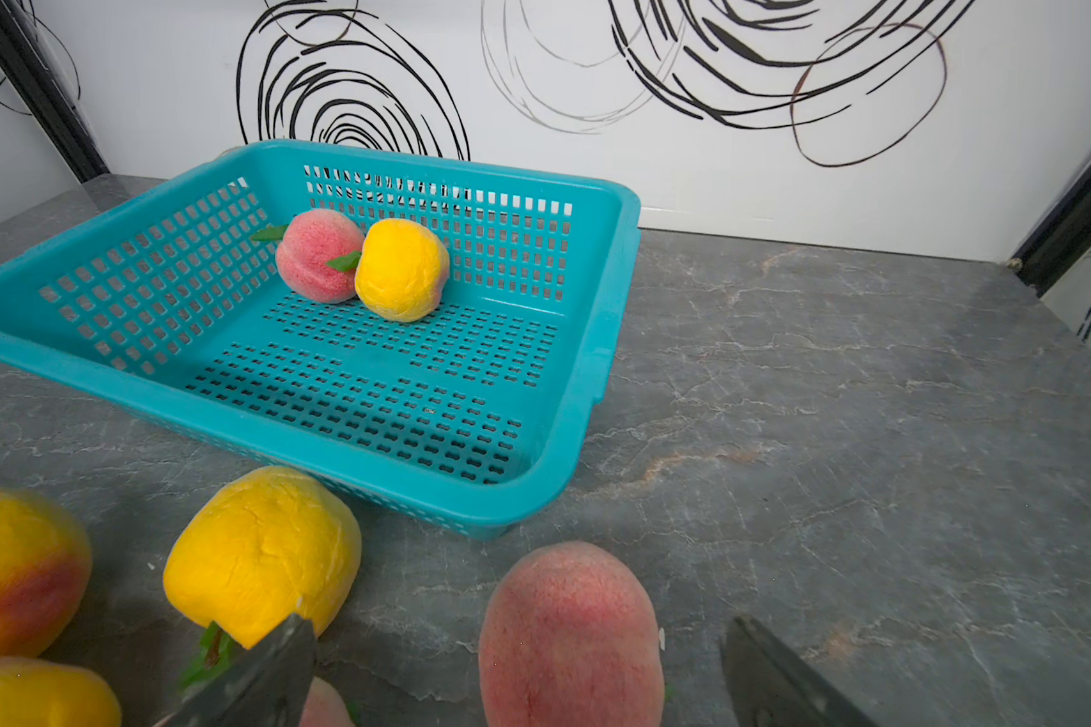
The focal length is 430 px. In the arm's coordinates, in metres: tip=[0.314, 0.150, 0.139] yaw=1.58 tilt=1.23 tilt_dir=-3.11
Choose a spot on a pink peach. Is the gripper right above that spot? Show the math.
Pink peach: at (569, 635)
Going straight down, the gripper lands at: (545, 665)
Error right in the picture ≈ 0.009 m
Error up in the picture ≈ 0.008 m
Picture right, in the arm's axes = (cos(yaw), sin(yaw)) = (cos(1.58), sin(1.58)) = (-0.009, 1.000)
Picture up, in the arm's axes = (-sin(yaw), cos(yaw)) = (-1.000, -0.009)
Move = error right * picture right + error up * picture up = 0.009 * (-0.009, 1.000) + 0.008 * (-1.000, -0.009) = (-0.008, 0.009) m
Goal = tip + move = (0.314, 0.150) + (-0.008, 0.009) = (0.306, 0.159) m
Length of the move = sqrt((-0.008)^2 + 0.009^2) = 0.012 m
Lined up (within 0.02 m)? 0.012 < 0.02, so yes
